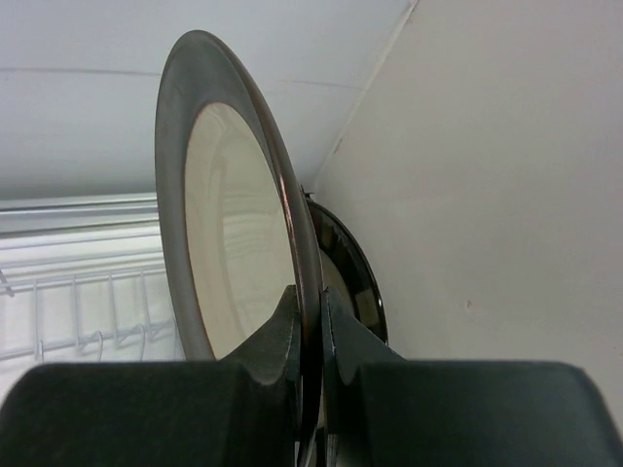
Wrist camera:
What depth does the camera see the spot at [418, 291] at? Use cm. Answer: ~43.6 centimeters.
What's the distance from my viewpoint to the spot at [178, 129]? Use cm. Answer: ~22.8 centimeters.
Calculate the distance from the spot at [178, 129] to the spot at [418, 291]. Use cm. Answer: ~31.3 centimeters.
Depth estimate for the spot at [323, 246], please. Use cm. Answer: ~28.9 centimeters.
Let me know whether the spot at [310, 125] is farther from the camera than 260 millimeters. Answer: Yes.
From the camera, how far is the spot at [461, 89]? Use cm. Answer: ~35.7 centimeters.
